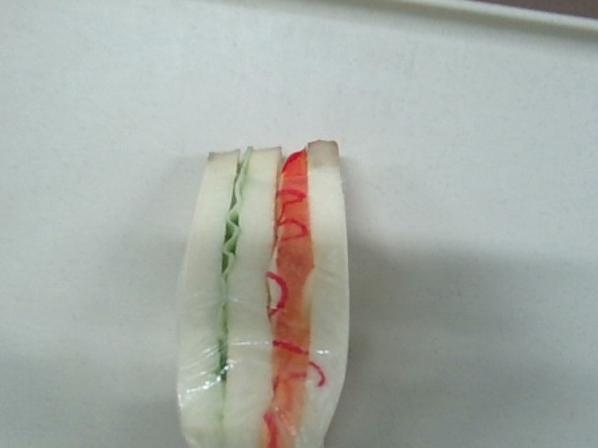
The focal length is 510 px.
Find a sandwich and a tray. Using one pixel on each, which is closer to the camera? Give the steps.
Sandwich: pixel (265, 316), depth: about 13.1 cm
Tray: pixel (29, 235), depth: about 21.2 cm
Depths: 13.1 < 21.2
Closer to the camera: sandwich
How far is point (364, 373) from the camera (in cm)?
22.5
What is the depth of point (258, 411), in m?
0.12
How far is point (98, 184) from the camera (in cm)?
20.6
